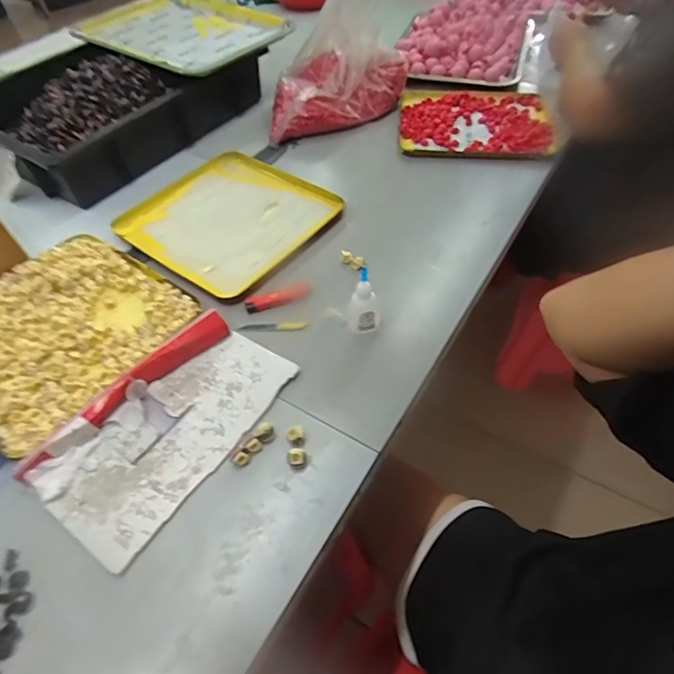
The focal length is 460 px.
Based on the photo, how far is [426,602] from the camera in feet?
1.699

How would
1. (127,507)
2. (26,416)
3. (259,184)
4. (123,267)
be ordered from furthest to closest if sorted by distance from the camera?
(259,184), (123,267), (26,416), (127,507)

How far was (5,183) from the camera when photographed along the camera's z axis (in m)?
0.667

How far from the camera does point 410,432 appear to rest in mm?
1237

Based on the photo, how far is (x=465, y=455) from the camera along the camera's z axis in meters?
1.209

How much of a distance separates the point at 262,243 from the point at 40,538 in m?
0.396

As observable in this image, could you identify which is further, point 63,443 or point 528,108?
point 528,108

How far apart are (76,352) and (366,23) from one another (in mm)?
666

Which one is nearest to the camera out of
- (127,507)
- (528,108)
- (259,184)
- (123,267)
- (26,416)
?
(127,507)

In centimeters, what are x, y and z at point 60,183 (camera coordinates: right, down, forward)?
(-38.3, -21.3, 64.0)

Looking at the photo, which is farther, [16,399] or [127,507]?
[16,399]

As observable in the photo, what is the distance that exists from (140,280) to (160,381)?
15.6 centimetres

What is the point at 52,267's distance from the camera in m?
0.559

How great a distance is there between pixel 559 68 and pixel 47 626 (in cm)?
121.4

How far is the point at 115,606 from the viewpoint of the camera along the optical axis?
1.148 ft

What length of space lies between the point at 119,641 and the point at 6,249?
1.517 ft

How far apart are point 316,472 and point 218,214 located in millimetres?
407

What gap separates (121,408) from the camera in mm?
445

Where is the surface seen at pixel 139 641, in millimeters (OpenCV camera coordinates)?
(-144, 222, 337)

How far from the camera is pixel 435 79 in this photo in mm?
847

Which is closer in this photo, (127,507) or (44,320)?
(127,507)

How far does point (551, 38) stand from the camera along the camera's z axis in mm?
885

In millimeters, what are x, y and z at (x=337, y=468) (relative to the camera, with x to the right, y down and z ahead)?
(1, 120, 420)
